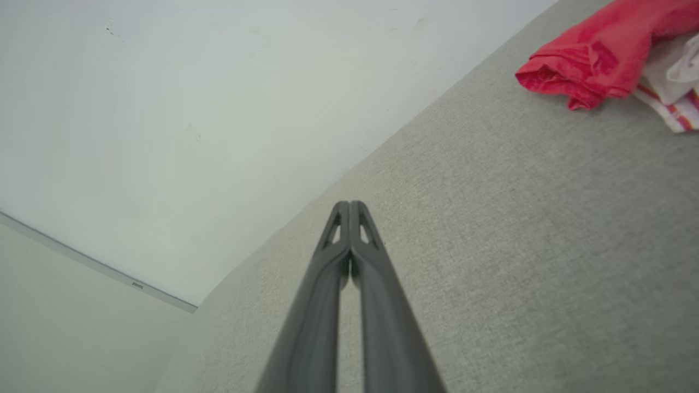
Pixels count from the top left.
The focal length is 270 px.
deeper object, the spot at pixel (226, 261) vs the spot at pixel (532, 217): The spot at pixel (226, 261)
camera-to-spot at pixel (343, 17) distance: 517 mm
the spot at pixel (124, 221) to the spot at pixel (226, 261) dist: 339 mm
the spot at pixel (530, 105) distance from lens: 244 mm
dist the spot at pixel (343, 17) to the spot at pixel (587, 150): 492 mm
